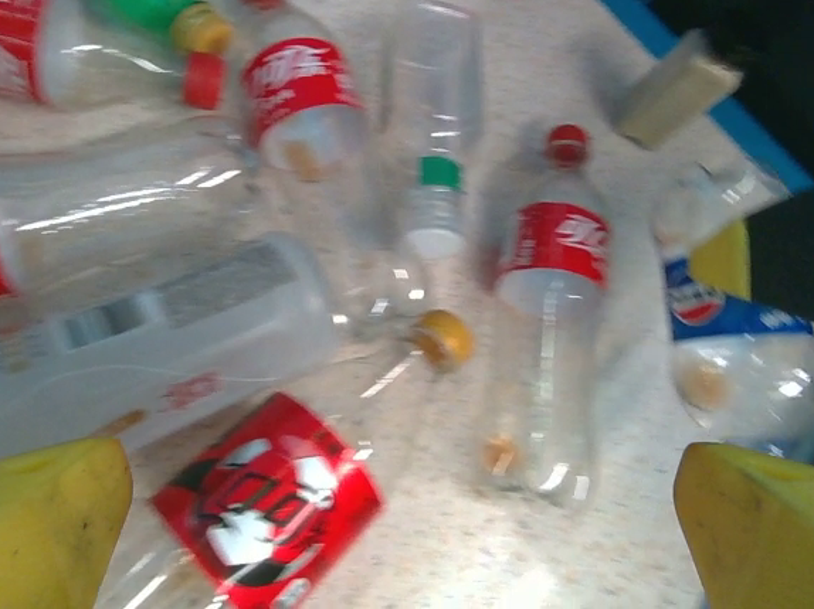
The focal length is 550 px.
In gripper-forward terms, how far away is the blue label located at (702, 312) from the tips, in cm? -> 15.1
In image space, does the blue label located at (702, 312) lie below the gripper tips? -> no
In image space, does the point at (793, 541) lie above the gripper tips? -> no
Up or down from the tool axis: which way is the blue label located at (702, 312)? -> down
